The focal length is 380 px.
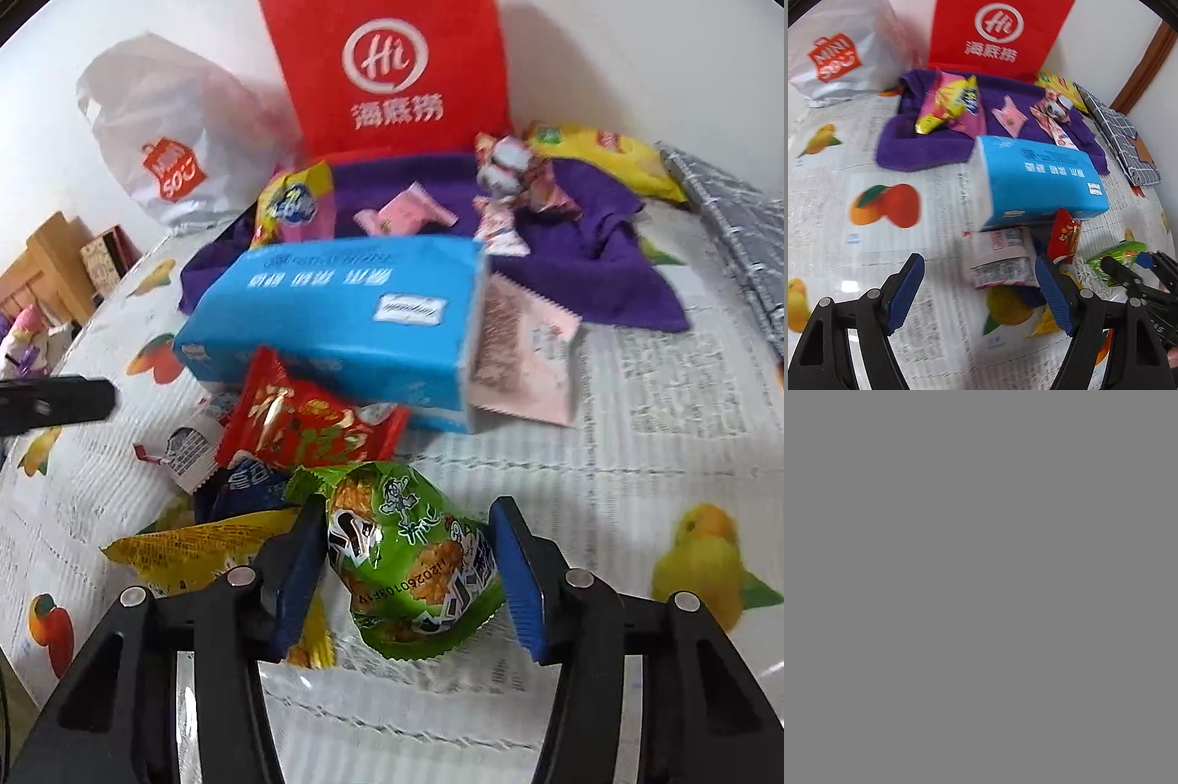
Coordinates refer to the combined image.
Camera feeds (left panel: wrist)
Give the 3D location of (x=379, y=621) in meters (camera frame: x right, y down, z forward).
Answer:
(-0.004, 0.065, 0.095)

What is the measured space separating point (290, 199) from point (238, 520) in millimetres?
238

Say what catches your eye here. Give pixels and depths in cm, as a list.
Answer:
- fruit-print tablecloth [680, 433]: 14.7 cm
- red packet [305, 433]: 15.3 cm
- puffed green snack packet [410, 555]: 9.6 cm
- pink packet [527, 359]: 16.4 cm

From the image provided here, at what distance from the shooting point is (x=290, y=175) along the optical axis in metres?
0.26

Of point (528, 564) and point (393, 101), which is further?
point (393, 101)

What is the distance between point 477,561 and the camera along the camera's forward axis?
10.2 cm

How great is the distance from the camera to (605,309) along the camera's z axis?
19.4 cm

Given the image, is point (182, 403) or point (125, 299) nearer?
point (182, 403)

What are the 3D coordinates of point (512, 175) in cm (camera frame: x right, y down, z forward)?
(8.3, -15.5, 22.9)

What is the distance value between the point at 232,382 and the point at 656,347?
241 mm

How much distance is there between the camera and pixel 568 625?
0.201 feet

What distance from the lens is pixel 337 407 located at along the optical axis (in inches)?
6.11

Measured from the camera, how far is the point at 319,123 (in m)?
0.34

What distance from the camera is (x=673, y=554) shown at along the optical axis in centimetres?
11.6

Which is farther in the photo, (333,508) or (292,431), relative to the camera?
(292,431)

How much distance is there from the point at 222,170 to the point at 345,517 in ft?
1.43

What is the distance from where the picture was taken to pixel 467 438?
0.570ft

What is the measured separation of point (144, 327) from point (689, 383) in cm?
43.6
